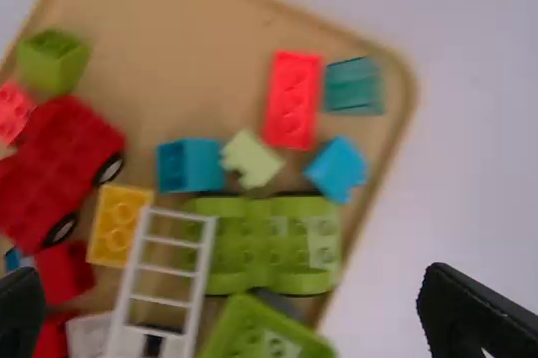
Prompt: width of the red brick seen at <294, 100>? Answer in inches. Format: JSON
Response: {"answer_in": 1.3}

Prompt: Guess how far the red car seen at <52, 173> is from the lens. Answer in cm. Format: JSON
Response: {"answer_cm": 24.1}

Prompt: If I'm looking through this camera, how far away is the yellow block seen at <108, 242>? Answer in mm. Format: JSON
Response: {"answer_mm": 235}

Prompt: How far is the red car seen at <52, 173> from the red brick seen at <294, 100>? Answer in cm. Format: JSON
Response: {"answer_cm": 15.8}

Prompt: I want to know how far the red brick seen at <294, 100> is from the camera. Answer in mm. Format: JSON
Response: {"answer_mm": 252}

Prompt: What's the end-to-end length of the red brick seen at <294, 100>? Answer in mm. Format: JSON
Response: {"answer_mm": 65}

